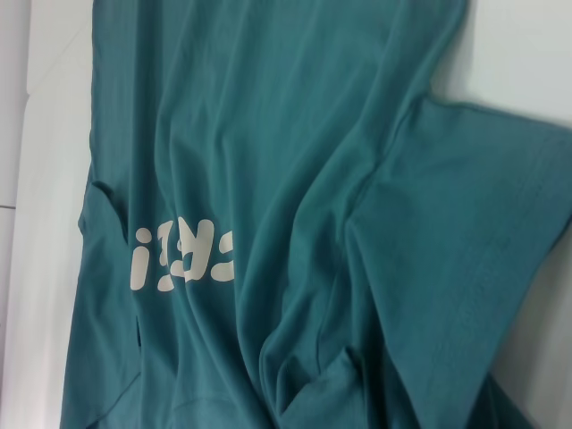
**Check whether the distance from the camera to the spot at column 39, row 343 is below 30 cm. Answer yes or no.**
no

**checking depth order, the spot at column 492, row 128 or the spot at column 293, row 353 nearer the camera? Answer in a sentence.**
In the depth comparison of the spot at column 492, row 128 and the spot at column 293, row 353, the closer one is the spot at column 492, row 128.

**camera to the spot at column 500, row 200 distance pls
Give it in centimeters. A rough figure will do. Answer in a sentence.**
Relative to the camera, the spot at column 500, row 200 sits at a depth of 21 cm.

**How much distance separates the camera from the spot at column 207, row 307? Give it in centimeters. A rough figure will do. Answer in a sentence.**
Seen from the camera, the spot at column 207, row 307 lies at a depth of 35 cm.

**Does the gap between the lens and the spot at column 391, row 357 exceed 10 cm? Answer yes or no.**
yes

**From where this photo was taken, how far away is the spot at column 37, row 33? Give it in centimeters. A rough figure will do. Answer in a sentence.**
The spot at column 37, row 33 sits 89 cm from the camera.

